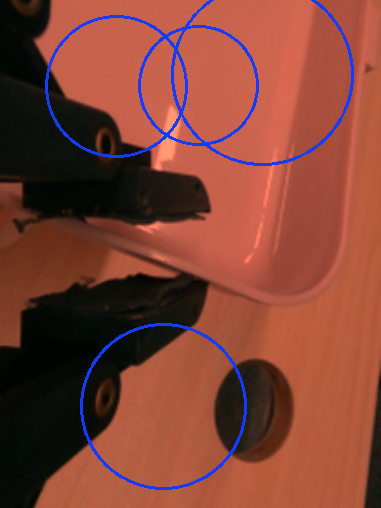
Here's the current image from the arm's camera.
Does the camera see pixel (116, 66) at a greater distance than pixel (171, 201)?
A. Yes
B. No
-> A
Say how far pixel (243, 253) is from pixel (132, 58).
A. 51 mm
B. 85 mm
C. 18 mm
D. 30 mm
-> B
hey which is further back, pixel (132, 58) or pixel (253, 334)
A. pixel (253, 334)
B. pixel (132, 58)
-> A
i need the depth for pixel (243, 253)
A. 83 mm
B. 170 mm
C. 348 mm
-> B
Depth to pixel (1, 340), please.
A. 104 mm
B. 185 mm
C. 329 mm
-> B
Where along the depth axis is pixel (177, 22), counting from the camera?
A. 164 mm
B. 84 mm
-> A
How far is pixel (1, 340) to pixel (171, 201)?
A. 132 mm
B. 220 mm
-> A
